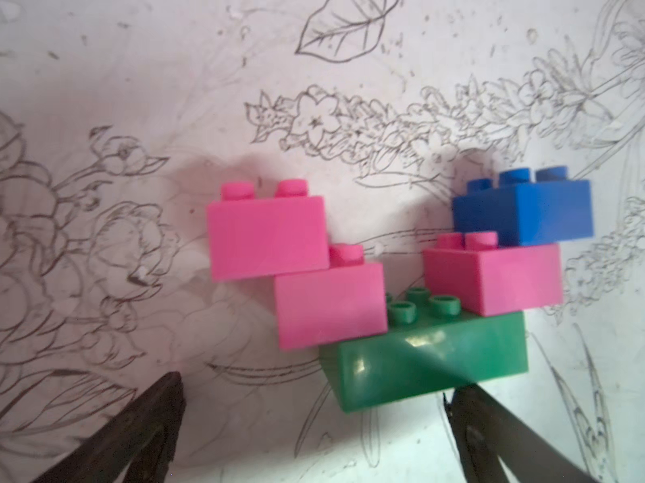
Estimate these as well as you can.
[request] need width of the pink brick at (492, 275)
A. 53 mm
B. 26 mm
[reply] B. 26 mm
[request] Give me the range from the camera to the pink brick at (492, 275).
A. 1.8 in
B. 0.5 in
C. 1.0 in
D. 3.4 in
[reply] D. 3.4 in
